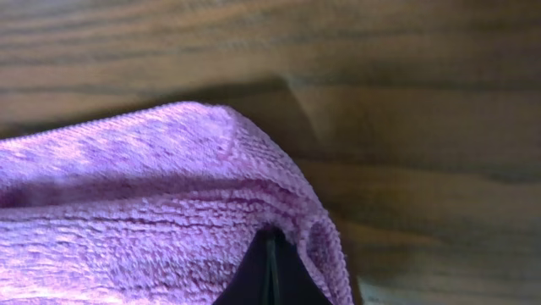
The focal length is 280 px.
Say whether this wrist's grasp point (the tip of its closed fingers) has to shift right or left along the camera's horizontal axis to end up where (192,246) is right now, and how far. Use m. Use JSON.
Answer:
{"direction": "left", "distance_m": 0.028}

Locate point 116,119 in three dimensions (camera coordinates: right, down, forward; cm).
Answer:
(-6.0, -1.3, 10.8)

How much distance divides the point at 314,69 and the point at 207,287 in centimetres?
8.8

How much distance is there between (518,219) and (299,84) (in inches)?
3.02

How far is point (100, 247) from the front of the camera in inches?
4.42

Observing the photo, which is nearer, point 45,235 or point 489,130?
point 489,130

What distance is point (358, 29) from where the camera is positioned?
85mm

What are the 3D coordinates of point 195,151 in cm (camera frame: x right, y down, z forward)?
(-2.7, 0.0, 10.1)

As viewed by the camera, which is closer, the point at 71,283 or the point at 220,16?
the point at 220,16

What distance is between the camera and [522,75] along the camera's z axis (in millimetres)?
76

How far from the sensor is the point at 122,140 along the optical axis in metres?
0.109

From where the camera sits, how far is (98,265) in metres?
0.114

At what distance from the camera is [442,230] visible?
8.5cm

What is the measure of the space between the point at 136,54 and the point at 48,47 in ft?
0.149

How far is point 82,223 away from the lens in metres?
0.113

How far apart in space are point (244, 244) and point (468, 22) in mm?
98

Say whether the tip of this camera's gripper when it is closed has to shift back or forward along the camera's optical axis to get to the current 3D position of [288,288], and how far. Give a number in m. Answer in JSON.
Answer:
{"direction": "back", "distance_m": 0.037}

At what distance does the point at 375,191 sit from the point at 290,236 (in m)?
0.032

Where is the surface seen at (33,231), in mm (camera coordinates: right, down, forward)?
(-103, 35, 119)

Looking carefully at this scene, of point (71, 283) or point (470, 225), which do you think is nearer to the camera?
point (470, 225)

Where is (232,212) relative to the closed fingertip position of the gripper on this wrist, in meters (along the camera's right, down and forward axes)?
(-0.013, -0.013, 0.003)

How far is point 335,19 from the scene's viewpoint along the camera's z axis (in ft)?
0.285

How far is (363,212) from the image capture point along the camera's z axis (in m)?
0.091

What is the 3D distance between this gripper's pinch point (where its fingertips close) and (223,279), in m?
0.022

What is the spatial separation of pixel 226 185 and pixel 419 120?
0.067 meters
